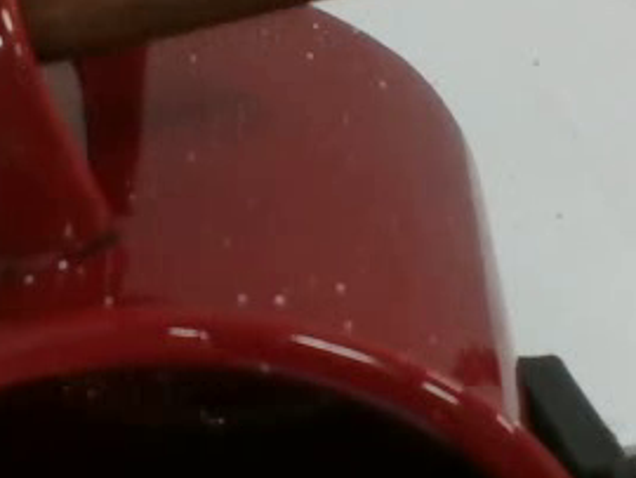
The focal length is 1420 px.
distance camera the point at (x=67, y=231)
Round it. Approx. 14 centimeters.
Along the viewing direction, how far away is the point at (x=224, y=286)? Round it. Approx. 13 centimeters.
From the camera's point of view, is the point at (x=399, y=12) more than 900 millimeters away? Nope.
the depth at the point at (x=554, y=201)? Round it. Approx. 40 centimeters.
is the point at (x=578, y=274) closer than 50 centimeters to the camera Yep.
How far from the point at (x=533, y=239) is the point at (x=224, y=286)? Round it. Approx. 26 centimeters.
